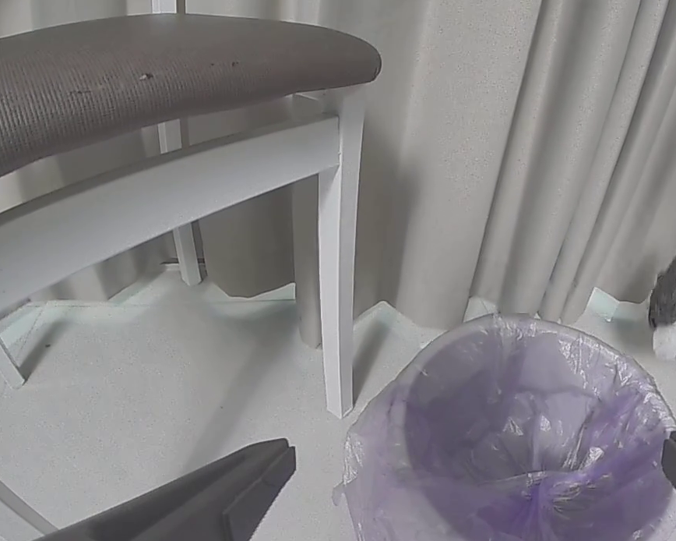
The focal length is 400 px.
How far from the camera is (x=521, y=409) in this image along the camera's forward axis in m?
0.358

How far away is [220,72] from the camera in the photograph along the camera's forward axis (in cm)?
19.2

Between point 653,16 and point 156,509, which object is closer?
point 156,509

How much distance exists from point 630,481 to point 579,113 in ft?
1.357

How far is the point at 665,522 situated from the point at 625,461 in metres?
0.103

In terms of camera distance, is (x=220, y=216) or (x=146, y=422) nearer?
(x=146, y=422)

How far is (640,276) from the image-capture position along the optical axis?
2.057 feet

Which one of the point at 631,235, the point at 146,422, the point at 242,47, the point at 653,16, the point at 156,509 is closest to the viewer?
the point at 156,509

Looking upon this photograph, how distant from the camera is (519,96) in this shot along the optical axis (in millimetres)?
402

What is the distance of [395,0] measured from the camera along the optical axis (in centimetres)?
38.4

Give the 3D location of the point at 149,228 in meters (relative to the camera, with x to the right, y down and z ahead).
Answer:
(-0.107, -0.022, 0.229)

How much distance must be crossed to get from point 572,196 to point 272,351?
1.626 ft

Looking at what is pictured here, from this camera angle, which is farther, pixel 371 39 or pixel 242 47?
pixel 371 39

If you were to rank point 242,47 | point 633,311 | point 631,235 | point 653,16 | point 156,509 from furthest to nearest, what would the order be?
point 633,311, point 631,235, point 653,16, point 242,47, point 156,509

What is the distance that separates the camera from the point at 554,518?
0.282 meters

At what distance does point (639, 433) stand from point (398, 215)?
415 millimetres

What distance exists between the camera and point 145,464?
0.483 meters

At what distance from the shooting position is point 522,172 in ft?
1.761

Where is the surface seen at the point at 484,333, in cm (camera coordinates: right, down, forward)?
(12.4, 5.6, 33.2)

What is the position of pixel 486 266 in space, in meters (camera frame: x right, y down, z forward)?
(0.248, -0.006, 0.652)

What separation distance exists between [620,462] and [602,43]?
0.452 meters

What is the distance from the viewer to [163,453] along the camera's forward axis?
19.58 inches

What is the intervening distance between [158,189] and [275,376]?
0.418m
